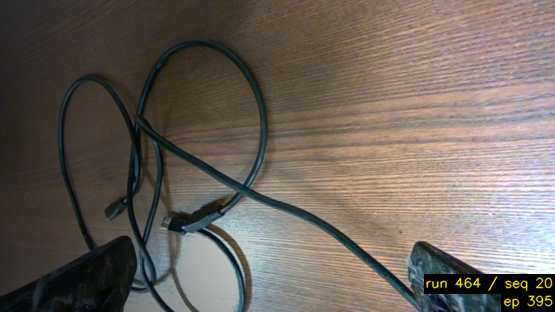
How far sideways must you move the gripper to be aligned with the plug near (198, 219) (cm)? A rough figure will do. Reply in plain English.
The horizontal offset in the image from the tool tip to the plug near (198, 219) is 7 cm left.

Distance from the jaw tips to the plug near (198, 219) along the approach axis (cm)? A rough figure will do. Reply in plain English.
Measured along the approach axis, the fingertips are short of the plug near (198, 219) by 14 cm.

